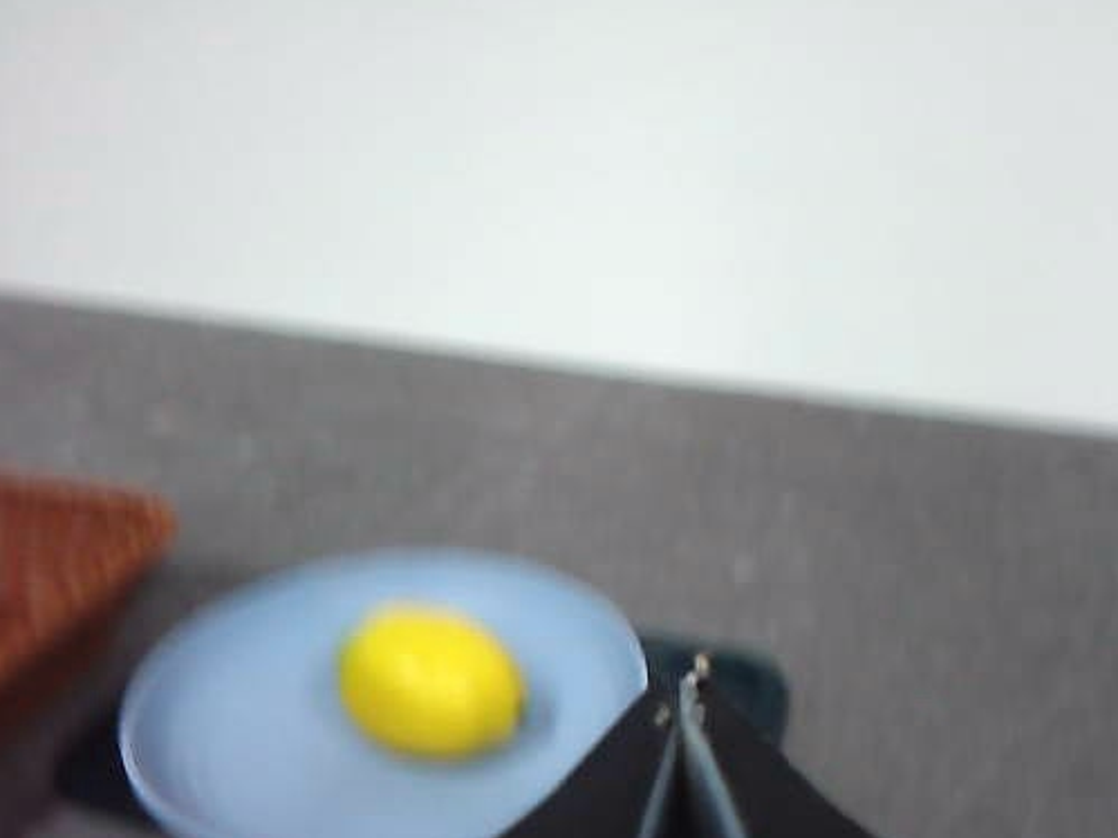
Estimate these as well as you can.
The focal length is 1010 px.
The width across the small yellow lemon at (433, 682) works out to 0.068 m.
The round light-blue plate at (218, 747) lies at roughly 0.393 m from the camera.
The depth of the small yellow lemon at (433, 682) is 0.374 m.
